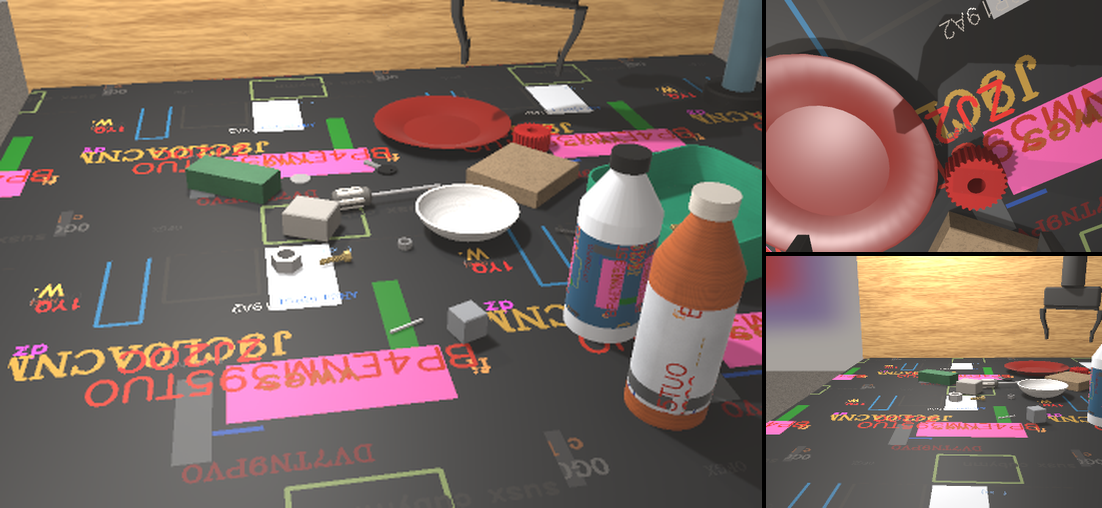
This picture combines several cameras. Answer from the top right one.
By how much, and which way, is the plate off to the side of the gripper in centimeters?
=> 6.5 cm left
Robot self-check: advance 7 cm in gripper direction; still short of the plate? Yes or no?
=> yes
